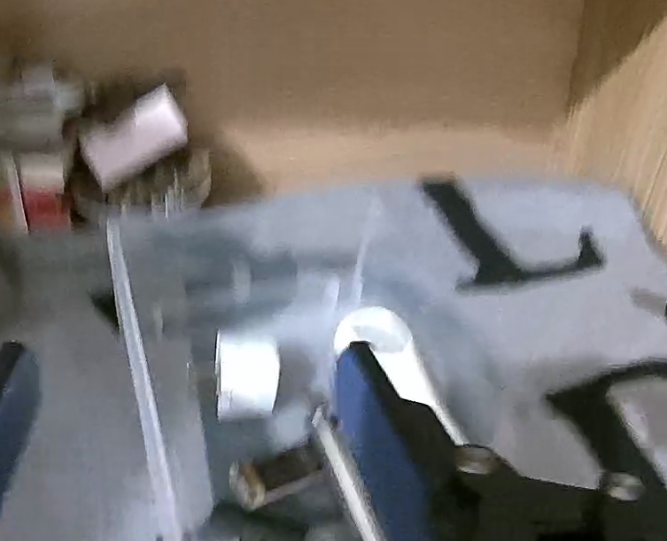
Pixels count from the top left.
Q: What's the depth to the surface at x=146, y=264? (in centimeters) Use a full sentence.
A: The distance from the camera to the surface at x=146, y=264 is 28.8 centimeters.
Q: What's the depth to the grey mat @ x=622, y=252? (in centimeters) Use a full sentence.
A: The distance from the camera to the grey mat @ x=622, y=252 is 46.0 centimeters.
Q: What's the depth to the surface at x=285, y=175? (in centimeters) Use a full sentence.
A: The distance from the camera to the surface at x=285, y=175 is 49.6 centimeters.
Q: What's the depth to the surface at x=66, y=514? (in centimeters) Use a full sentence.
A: The distance from the camera to the surface at x=66, y=514 is 21.5 centimeters.
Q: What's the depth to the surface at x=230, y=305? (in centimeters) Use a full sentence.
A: The distance from the camera to the surface at x=230, y=305 is 33.1 centimeters.
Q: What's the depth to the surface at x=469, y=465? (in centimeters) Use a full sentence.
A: The distance from the camera to the surface at x=469, y=465 is 9.8 centimeters.
